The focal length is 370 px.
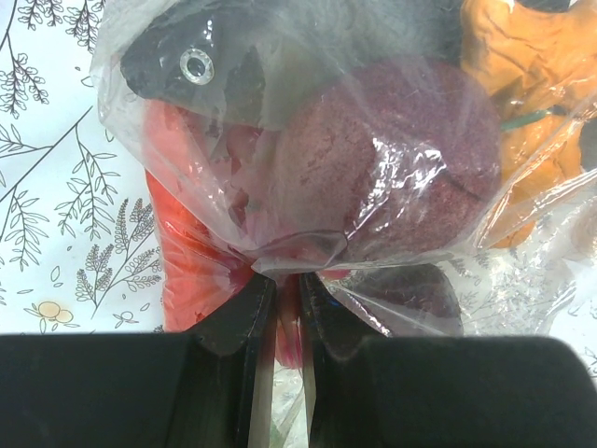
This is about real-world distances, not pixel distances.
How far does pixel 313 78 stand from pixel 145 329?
0.154 m

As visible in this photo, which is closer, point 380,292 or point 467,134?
point 467,134

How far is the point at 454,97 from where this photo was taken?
0.110 metres

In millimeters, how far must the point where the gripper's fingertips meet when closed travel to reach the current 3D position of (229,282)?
24

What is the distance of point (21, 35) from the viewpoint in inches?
5.17

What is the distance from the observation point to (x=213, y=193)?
0.411ft

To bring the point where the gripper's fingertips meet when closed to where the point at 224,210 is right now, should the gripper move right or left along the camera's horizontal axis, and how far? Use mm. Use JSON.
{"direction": "left", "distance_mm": 22}

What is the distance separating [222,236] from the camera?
128 millimetres

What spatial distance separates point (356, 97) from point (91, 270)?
5.74 inches

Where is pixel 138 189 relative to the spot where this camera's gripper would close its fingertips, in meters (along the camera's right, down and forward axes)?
(-0.067, -0.035, 0.013)

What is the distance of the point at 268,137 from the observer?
11.7 centimetres

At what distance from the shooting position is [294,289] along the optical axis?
124mm

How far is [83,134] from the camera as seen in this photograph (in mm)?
149

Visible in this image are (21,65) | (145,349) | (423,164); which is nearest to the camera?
(145,349)

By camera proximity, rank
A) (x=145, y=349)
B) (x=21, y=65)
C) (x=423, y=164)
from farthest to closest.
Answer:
(x=21, y=65)
(x=423, y=164)
(x=145, y=349)

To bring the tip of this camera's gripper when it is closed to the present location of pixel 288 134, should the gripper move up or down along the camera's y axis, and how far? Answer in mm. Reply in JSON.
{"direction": "up", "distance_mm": 47}

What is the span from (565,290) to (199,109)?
0.836 ft

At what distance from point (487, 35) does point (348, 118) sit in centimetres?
5.2

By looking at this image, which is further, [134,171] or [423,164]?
[134,171]

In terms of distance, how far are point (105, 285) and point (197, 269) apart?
0.217 feet

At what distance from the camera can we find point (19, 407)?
0.098 ft

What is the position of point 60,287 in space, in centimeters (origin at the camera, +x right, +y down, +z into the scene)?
(-11.2, 2.9, 17.6)

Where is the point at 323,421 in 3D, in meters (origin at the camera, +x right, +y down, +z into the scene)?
(0.006, 0.035, 0.065)

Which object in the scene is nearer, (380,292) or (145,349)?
(145,349)

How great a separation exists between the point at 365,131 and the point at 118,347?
9.0 cm

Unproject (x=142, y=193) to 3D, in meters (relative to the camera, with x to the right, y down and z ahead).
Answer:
(-0.067, -0.015, 0.163)

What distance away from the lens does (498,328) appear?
24.3 cm
